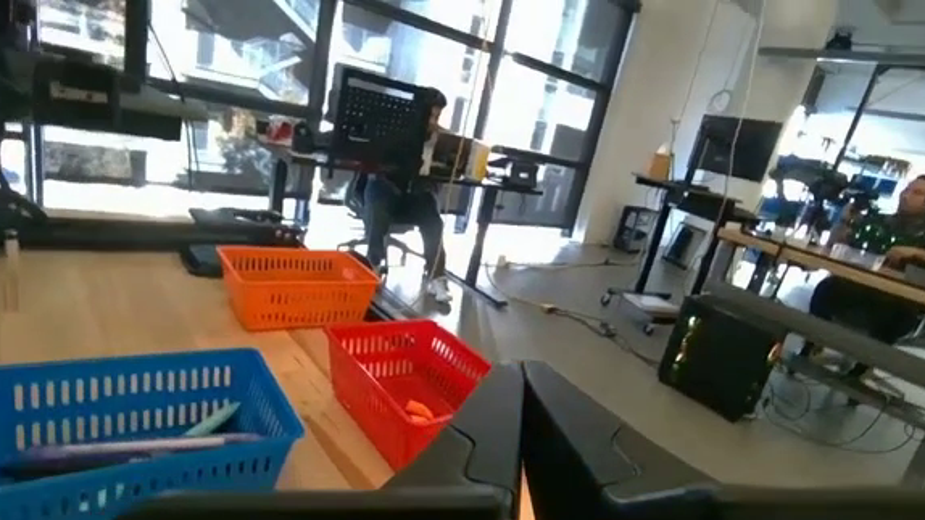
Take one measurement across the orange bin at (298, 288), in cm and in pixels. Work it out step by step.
Real size ~ 15.2 cm
Opposite edges: (226, 288), (376, 288)
Size in pixels = 376 - 226 = 150 px
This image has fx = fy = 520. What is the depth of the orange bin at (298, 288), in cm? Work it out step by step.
Depth = focal length * real size / size in pixels = 520 * 15.2 / 150 = 52.7 cm
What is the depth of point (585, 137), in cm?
526.7
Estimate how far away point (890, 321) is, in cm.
260.3
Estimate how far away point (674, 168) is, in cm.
386.2
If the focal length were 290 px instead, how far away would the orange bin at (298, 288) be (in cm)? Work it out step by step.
Depth = focal length * real size / size in pixels = 290 * 15.2 / 150 = 29.4 cm
